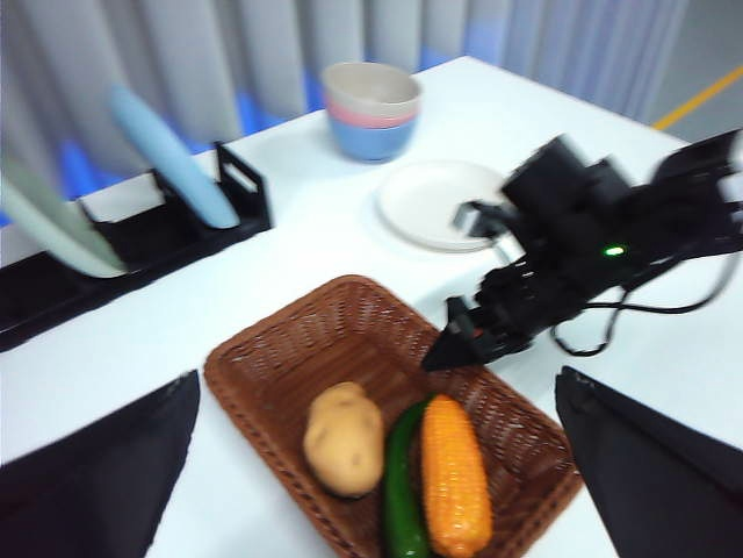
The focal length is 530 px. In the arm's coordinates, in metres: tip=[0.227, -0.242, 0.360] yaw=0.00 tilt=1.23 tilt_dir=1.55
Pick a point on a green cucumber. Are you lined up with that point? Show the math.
Green cucumber: at (401, 489)
Spot straight below the gripper: below the picture
Error right in the picture ≈ 0.027 m
Error up in the picture ≈ 0.127 m
Picture right, in the arm's axes = (cos(yaw), sin(yaw)) = (cos(0.00), sin(0.00)) = (1.000, 0.000)
Picture up, in the arm's axes = (-sin(yaw), cos(yaw)) = (0.000, 1.000)
Move = error right × picture right + error up × picture up = 0.027 × (1.000, 0.000) + 0.127 × (0.000, 1.000) = (0.027, 0.127) m
Goal = tip + move = (0.227, -0.242) + (0.027, 0.127) = (0.254, -0.115) m
Length of the move = √(0.027² + 0.127²) = 0.130 m
Lined up (within 0.02 m)? 0.130 ≥ 0.02, so no
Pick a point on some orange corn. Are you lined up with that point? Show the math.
Orange corn: at (455, 477)
Spot straight below the gripper: below the picture
Error right in the picture ≈ 0.067 m
Error up in the picture ≈ 0.125 m
Picture right, in the arm's axes = (cos(yaw), sin(yaw)) = (cos(0.00), sin(0.00)) = (1.000, 0.000)
Picture up, in the arm's axes = (-sin(yaw), cos(yaw)) = (0.000, 1.000)
Move = error right × picture right + error up × picture up = 0.067 × (1.000, 0.000) + 0.125 × (0.000, 1.000) = (0.067, 0.125) m
Goal = tip + move = (0.227, -0.242) + (0.067, 0.125) = (0.294, -0.117) m
Length of the move = √(0.067² + 0.125²) = 0.142 m
Lined up (within 0.02 m)? 0.142 ≥ 0.02, so no
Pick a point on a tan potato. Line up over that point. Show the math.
Tan potato: at (345, 437)
Spot straight below the gripper: below the picture
Error right in the picture ≈ -0.018 m
Error up in the picture ≈ 0.158 m
Picture right, in the arm's axes = (cos(yaw), sin(yaw)) = (cos(0.00), sin(0.00)) = (1.000, 0.000)
Picture up, in the arm's axes = (-sin(yaw), cos(yaw)) = (0.000, 1.000)
Move = error right × picture right + error up × picture up = -0.018 × (1.000, 0.000) + 0.158 × (0.000, 1.000) = (-0.018, 0.158) m
Goal = tip + move = (0.227, -0.242) + (-0.018, 0.158) = (0.209, -0.084) m
Length of the move = √((-0.018)² + 0.158²) = 0.159 m
Already lined up (within 0.02 m)? 0.159 ≥ 0.02, so no
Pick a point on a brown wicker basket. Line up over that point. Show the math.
Brown wicker basket: at (268, 350)
Spot straight below the gripper: below the picture
Error right in the picture ≈ -0.097 m
Error up in the picture ≈ 0.260 m
Picture right, in the arm's axes = (cos(yaw), sin(yaw)) = (cos(0.00), sin(0.00)) = (1.000, 0.000)
Picture up, in the arm's axes = (-sin(yaw), cos(yaw)) = (0.000, 1.000)
Move = error right × picture right + error up × picture up = -0.097 × (1.000, 0.000) + 0.260 × (0.000, 1.000) = (-0.097, 0.260) m
Goal = tip + move = (0.227, -0.242) + (-0.097, 0.260) = (0.130, 0.018) m
Length of the move = √((-0.097)² + 0.260²) = 0.278 m
Already lined up (within 0.02 m)? 0.278 ≥ 0.02, so no
